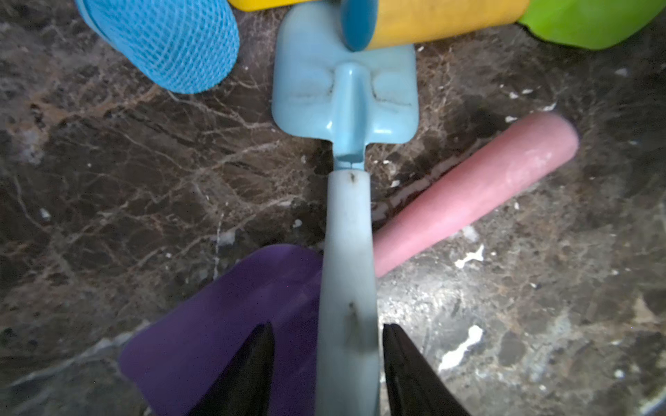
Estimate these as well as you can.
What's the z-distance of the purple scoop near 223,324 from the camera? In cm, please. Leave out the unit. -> 10.1
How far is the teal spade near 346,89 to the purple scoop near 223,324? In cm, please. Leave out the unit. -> 10.8
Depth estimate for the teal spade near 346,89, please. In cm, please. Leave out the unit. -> 9.8
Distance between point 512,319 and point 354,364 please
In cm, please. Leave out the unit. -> 10.3
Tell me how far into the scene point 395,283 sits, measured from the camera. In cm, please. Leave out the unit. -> 12.1
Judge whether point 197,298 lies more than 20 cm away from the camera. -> no
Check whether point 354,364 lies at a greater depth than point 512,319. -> no
